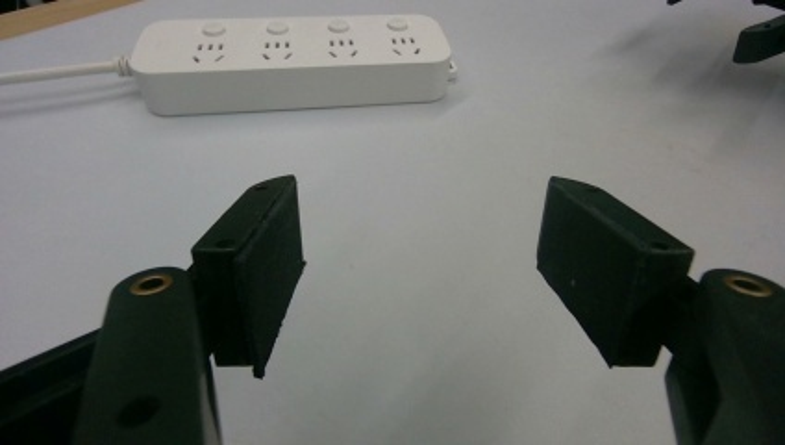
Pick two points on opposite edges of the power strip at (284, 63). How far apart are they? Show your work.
True size ≈ 19.6 cm
Edges: (132, 69), (450, 58)
Size in the image = √((450 − 132)² + (69 − 58)²) = 318 px
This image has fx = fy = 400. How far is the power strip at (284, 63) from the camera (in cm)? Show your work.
Distance = focal length × true size ÷ size in the image = 400 × 19.6 ÷ 318 = 24.7 cm
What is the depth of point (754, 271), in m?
0.207
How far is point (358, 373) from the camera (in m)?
0.165
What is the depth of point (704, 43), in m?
0.365
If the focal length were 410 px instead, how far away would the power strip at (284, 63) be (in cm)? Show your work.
Distance = focal length × true size ÷ size in the image = 410 × 19.6 ÷ 318 = 25.3 cm
